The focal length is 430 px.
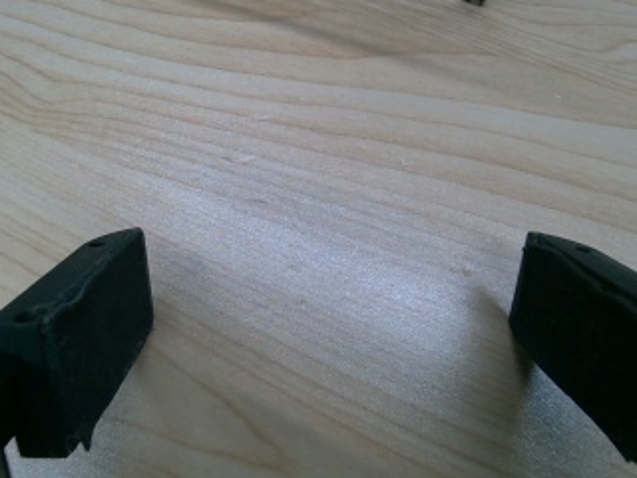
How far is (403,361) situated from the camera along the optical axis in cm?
9.7

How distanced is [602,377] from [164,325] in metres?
0.08

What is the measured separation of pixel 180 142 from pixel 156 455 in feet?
0.26

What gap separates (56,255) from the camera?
0.10 m

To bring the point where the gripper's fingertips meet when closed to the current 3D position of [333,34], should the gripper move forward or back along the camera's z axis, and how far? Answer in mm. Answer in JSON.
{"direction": "forward", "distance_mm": 30}

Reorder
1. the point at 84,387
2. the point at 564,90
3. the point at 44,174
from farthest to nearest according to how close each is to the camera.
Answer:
the point at 564,90
the point at 44,174
the point at 84,387

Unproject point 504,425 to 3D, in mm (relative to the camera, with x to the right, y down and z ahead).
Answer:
(39, 39, 92)

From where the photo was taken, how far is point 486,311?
10.3 centimetres

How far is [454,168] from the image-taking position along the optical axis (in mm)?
121

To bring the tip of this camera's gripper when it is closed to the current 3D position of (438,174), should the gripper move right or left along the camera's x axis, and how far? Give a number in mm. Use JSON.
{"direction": "right", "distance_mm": 30}

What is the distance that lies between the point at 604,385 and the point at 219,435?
0.07 meters

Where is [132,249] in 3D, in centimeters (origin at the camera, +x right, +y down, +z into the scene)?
(-3.6, 0.2, 8.1)

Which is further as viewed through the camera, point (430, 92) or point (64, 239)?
point (430, 92)

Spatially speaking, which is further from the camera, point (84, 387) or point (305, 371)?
point (305, 371)

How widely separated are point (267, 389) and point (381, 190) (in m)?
0.06

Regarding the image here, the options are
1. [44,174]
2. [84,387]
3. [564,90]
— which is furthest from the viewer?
[564,90]

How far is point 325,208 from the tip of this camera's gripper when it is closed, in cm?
1.5

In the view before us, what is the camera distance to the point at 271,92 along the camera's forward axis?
0.13m

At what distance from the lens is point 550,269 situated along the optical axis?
80 mm

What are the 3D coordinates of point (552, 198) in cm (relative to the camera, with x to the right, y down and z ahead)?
(6.2, -1.1, 11.8)

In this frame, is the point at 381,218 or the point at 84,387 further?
the point at 381,218

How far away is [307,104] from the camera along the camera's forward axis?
12.9 cm

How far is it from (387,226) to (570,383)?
0.05 m

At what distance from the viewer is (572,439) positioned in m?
0.09

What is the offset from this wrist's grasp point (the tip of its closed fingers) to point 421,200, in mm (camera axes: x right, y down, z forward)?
(24, -17, 4)

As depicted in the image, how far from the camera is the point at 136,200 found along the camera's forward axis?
11.2cm

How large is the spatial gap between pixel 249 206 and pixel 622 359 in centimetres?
8.3
